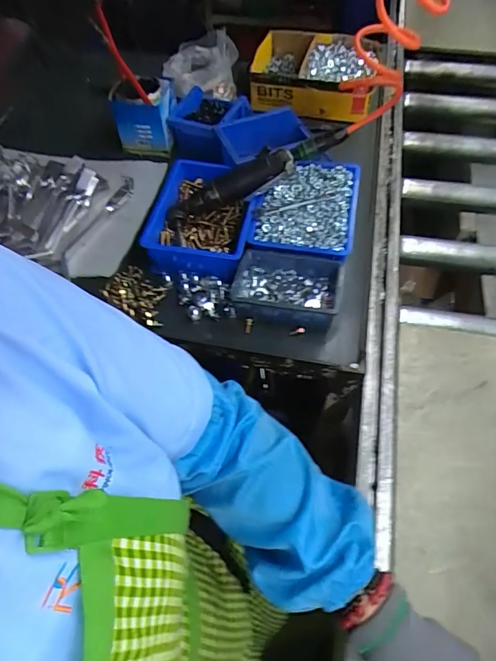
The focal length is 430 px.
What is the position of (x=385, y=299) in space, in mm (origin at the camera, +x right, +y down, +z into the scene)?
(207, -47, 646)

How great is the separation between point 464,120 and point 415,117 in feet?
0.35

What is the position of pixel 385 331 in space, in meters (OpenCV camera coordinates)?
(0.194, 0.001, 0.610)

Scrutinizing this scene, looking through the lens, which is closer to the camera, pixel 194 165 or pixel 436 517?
pixel 436 517

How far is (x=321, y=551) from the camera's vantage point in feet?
1.12

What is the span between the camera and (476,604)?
0.44m

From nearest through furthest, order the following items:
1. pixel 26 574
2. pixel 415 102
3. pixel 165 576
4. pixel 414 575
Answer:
pixel 26 574, pixel 165 576, pixel 414 575, pixel 415 102

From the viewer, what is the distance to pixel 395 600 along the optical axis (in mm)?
357

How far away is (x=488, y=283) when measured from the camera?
98.1 cm

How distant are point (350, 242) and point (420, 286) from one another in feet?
2.41

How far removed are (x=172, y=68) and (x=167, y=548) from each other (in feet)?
3.19

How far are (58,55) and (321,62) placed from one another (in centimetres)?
66.9

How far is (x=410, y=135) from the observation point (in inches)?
35.09

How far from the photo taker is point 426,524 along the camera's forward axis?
0.47m

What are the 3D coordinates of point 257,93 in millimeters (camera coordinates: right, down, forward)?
(19, -488, 886)

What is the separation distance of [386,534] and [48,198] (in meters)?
0.72

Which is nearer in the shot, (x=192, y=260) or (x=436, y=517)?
(x=436, y=517)

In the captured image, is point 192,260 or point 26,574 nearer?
point 26,574

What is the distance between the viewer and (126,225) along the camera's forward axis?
2.392 ft

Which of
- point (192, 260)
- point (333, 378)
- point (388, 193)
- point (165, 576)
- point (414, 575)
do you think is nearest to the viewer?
point (165, 576)

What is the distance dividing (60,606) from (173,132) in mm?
799

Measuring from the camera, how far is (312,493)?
0.38m

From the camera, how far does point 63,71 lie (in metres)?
1.09
